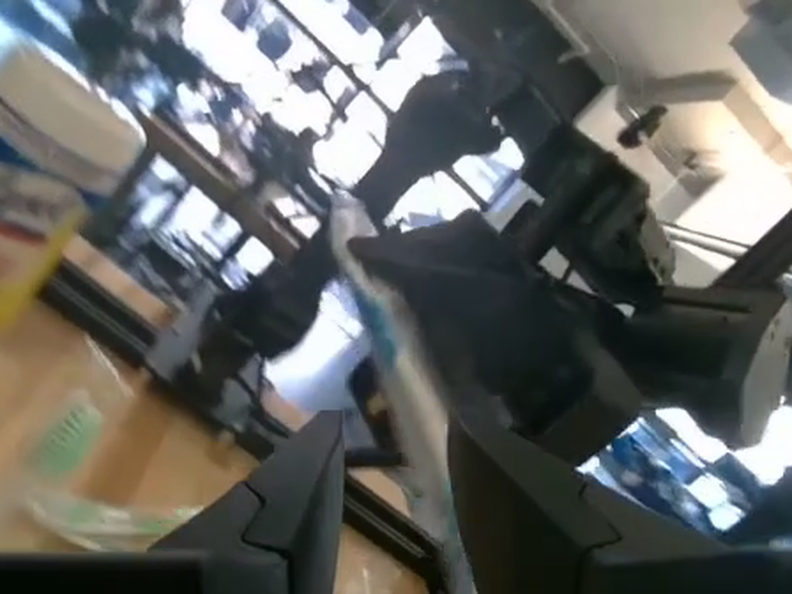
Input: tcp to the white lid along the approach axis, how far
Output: The white lid is 30.7 centimetres ahead.
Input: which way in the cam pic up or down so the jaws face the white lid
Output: Looks like up.
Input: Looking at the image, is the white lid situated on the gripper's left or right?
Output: Left, I think.
